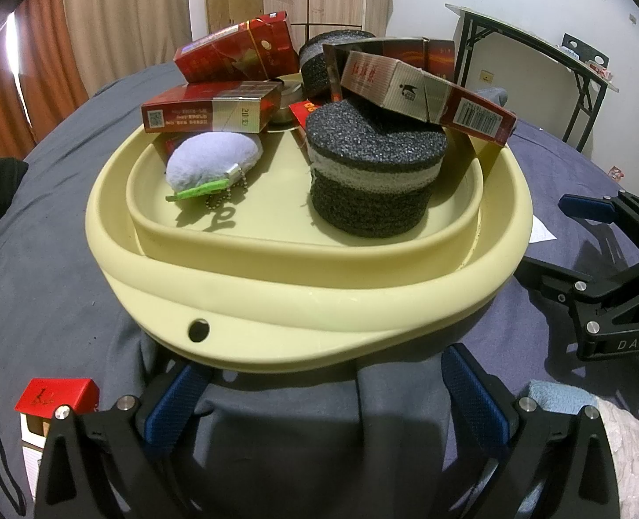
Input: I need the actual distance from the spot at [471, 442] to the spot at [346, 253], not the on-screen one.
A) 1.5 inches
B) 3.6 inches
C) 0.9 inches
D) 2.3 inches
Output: B
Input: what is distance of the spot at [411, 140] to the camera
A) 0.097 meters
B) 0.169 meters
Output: A
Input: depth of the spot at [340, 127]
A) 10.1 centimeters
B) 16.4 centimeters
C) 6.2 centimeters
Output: A
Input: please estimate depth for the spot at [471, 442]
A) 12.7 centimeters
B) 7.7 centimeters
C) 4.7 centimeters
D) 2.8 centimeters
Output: B
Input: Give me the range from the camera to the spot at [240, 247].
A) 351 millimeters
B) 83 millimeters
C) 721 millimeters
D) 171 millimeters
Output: B
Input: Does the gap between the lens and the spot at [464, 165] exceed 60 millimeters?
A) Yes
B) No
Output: A
